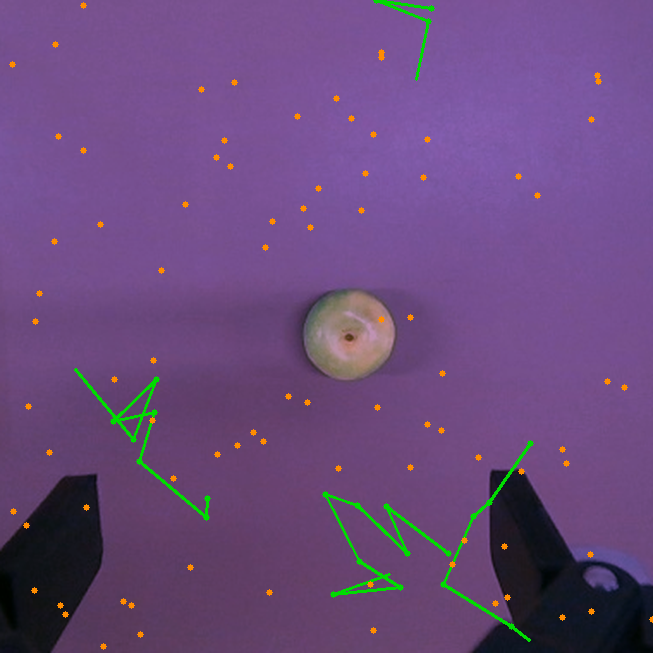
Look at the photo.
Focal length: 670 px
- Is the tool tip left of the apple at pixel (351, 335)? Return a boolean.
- true
